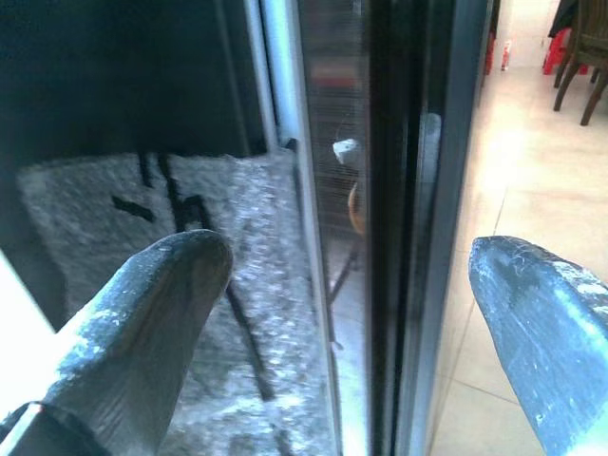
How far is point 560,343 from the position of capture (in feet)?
0.214

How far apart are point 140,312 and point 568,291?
72 mm

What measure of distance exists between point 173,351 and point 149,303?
1.4 centimetres

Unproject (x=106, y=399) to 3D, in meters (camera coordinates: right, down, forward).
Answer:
(-0.029, 0.026, 0.055)

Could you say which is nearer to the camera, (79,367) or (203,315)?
(79,367)

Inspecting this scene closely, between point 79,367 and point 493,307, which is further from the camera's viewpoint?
point 493,307

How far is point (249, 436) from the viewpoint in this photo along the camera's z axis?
0.318 m

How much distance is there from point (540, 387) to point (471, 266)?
0.035 metres

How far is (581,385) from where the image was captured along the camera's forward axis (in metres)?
0.062

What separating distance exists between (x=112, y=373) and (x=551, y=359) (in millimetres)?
74

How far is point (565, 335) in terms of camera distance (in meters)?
0.064

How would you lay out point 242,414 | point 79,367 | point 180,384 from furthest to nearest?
point 242,414
point 180,384
point 79,367

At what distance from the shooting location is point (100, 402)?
0.054 m

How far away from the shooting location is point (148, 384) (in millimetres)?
63

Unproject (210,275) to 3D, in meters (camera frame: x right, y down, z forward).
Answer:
(-0.023, 0.013, 0.092)

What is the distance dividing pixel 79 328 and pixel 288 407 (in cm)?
26.8

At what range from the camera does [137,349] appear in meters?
0.059

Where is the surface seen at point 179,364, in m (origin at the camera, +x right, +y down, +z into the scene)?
(-0.025, 0.028, 0.075)

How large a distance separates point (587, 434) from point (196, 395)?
297mm

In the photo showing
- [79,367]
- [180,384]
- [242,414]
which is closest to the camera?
[79,367]

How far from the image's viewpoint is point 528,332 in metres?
0.075

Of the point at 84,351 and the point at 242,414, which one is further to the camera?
the point at 242,414

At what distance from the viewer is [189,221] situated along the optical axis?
0.226 metres
